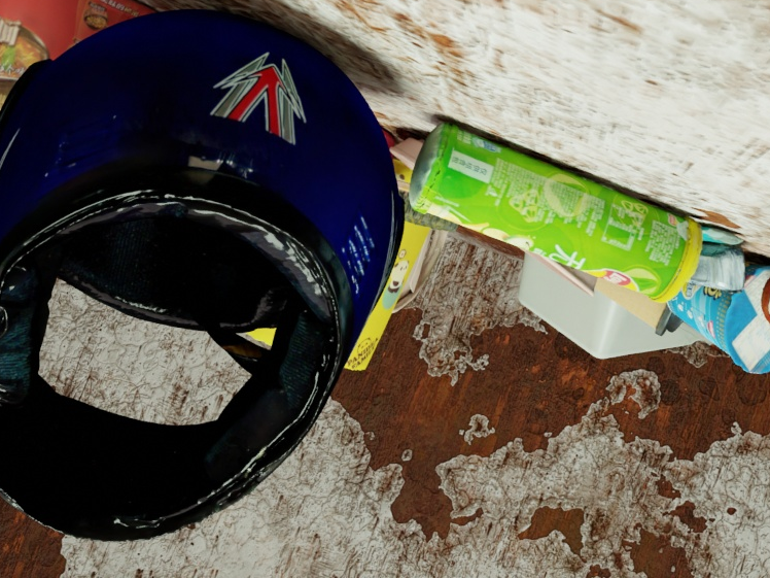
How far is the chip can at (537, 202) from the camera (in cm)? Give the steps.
Edge pixels: (415, 160), (697, 265)
Physical size parallel to the image plane ≈ 22.9 cm
Size in pixels = √((697 − 415)² + (265 − 160)²) = 301 px
Focal length ≈ 940 px
Distance = focal length × physical size ÷ size in pixels = 940 × 22.9 ÷ 301 = 71.5 cm
